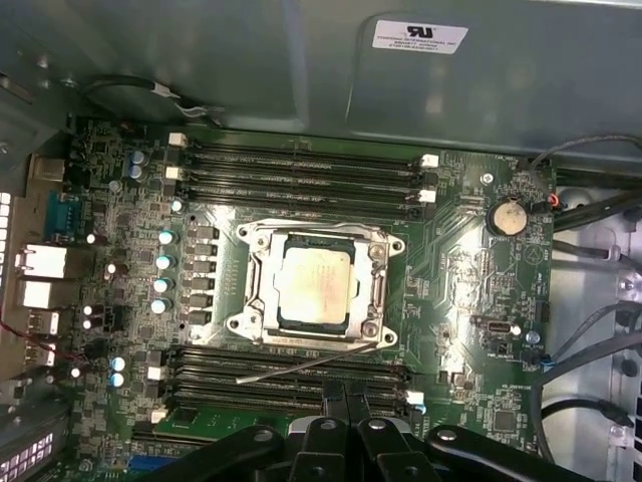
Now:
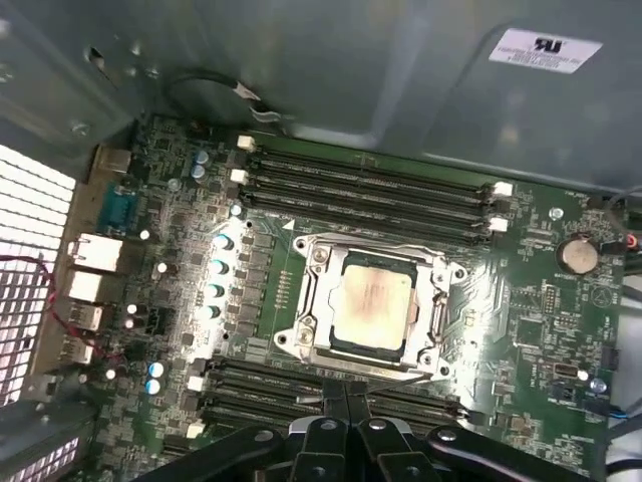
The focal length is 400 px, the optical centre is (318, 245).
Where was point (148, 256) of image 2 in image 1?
[100, 258]
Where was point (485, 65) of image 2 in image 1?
[372, 52]
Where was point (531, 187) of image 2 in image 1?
[461, 155]
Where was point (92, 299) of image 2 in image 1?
[45, 306]
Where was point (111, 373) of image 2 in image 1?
[76, 371]
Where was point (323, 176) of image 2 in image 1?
[259, 164]
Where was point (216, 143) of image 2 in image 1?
[151, 141]
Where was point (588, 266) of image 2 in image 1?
[518, 227]
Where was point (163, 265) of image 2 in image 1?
[111, 266]
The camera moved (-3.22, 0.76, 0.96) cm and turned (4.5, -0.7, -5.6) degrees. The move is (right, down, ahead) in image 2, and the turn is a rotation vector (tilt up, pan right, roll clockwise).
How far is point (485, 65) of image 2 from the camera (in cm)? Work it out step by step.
In image 1: (372, 52)
Lens distortion: small
With the camera's turn undone = (372, 52) rotated by (-4.5, 0.7, 5.6) degrees = (392, 95)
Disparity in x = 392 - 485 = -93 px
Pixels from centre = 392 - 318 = 74 px
Depth = (focal length * move right - pixels from centre * move ahead) / disparity = (400 * (-3.22) - 74 * 0.96) / (-93) = (-1288 - 71.04) / (-93) = -1359.04 / (-93) = 14.6 cm
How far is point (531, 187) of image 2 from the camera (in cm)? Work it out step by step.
In image 1: (461, 155)
Lens distortion: small
With the camera's turn undone = (461, 155) rotated by (-4.5, 0.7, 5.6) degrees = (471, 202)
Disparity in x = 471 - 531 = -60 px
Pixels from centre = 471 - 318 = 153 px
Depth = (focal length * move right - pixels from centre * move ahead) / disparity = (400 * (-3.22) - 153 * 0.96) / (-60) = (-1288 - 146.88) / (-60) = -1434.88 / (-60) = 23.9 cm
